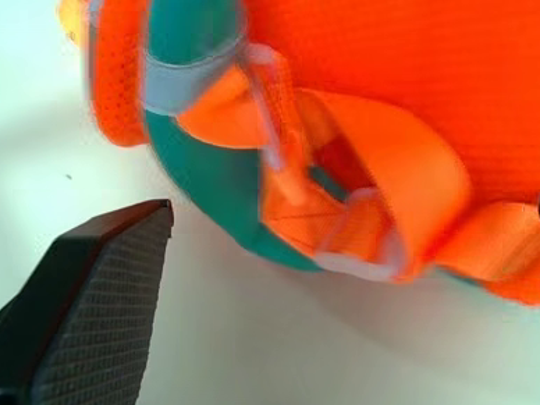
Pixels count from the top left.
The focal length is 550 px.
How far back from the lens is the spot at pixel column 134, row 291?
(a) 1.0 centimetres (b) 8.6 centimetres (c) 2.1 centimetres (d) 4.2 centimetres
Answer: (b)
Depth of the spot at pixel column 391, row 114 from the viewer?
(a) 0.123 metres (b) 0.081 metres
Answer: (a)
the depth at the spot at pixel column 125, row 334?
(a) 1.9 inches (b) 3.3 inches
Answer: (b)
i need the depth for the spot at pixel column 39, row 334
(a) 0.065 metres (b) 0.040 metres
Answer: (a)
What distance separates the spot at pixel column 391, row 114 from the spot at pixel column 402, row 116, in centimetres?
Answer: 0.3 centimetres
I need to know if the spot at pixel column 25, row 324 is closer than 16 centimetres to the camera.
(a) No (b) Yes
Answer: (b)
